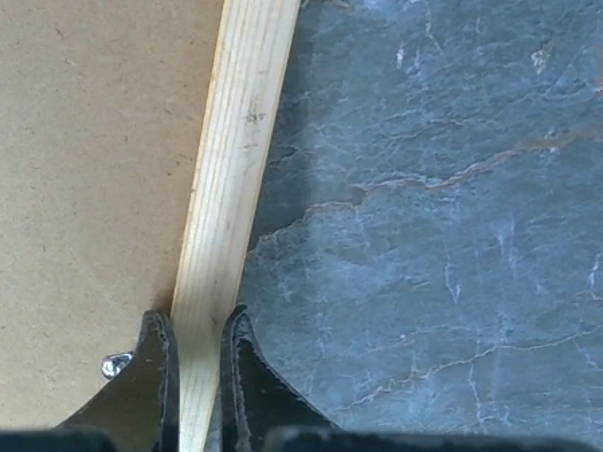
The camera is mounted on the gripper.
- how far past the point at (422, 24) is the point at (482, 353), depth-wise
- 3.1 centimeters
- distance from the point at (472, 326) to the point at (482, 353)?
- 1.0 centimeters
- How far away does the point at (126, 348) sit from the point where this was shot?
- 15.9 centimeters
